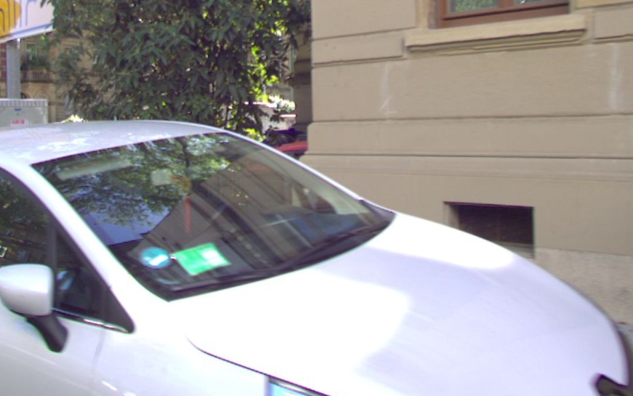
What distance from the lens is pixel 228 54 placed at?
7408 millimetres

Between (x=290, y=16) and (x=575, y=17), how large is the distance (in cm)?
317

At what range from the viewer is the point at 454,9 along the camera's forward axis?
5.59 m

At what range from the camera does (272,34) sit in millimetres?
7601

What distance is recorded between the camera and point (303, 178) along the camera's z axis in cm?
317

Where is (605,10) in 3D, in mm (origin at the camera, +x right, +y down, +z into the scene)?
(1807, -1172, 4809)

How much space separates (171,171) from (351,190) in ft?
2.54

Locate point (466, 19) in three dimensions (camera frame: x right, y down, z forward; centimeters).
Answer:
(112, -132, 561)

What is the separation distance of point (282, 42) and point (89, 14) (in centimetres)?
209

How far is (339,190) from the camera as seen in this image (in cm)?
312

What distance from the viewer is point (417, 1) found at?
5.52 metres

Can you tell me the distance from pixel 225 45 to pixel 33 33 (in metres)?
5.73

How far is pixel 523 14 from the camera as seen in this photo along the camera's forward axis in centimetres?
536

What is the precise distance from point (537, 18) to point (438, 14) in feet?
2.77

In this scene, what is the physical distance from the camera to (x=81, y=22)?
7.12 metres

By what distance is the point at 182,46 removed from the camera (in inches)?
260

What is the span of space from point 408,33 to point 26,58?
5404cm

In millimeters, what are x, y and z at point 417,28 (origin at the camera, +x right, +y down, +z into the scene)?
(749, -1248, 5537)
